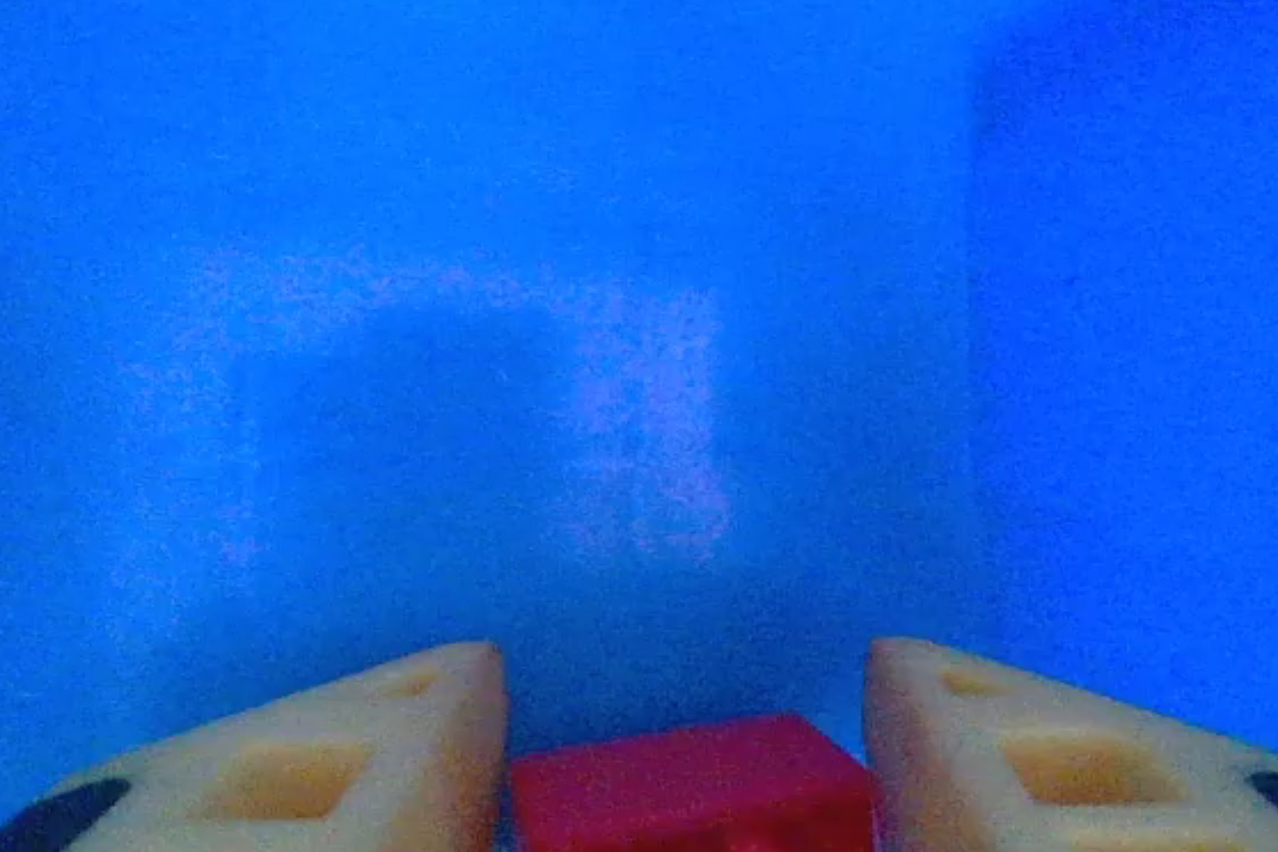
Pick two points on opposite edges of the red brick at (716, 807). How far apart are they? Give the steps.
Actual size ≈ 3.3 cm
Opposite edges: (514, 807), (871, 807)
Apparent size = 871 - 514 = 357 px
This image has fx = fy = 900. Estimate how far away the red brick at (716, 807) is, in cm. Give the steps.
Depth = focal length · actual size / apparent size = 900 · 3.3 / 357 = 8.3 cm
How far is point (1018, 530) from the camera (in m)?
0.108
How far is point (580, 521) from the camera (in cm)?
10.1
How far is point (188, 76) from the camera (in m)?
0.093
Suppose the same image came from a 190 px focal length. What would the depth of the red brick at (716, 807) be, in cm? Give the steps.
Depth = focal length · actual size / apparent size = 190 · 3.3 / 357 = 1.8 cm
